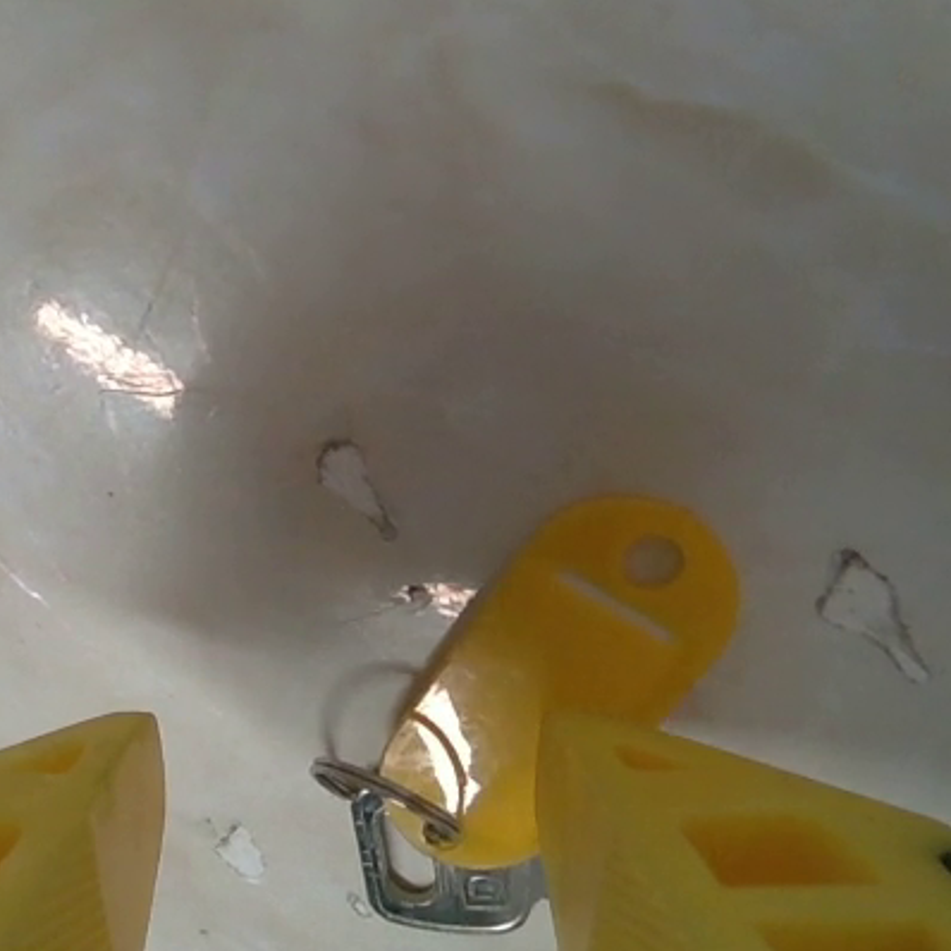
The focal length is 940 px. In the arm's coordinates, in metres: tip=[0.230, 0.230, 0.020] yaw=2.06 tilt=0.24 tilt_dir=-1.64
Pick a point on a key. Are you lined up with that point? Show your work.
Key: at (584, 629)
Going straight down, the gripper lands at: (372, 682)
Gap right in the picture ≈ 0.023 m
Gap up in the picture ≈ 0.011 m
Picture right, in the arm's axes = (cos(yaw), sin(yaw)) = (cos(2.06), sin(2.06)) = (-0.470, 0.883)
Picture up, in the arm's axes = (-sin(yaw), cos(yaw)) = (-0.883, -0.470)
Move = gap right × picture right + gap up × picture up = 0.023 × (-0.470, 0.883) + 0.011 × (-0.883, -0.470) = (-0.021, 0.015) m
Target = tip + move = (0.230, 0.230) + (-0.021, 0.015) = (0.209, 0.245) m
Length of the move = √((-0.021)² + 0.015²) = 0.026 m
Lined up (within 0.02 m)? 0.026 ≥ 0.02, so no
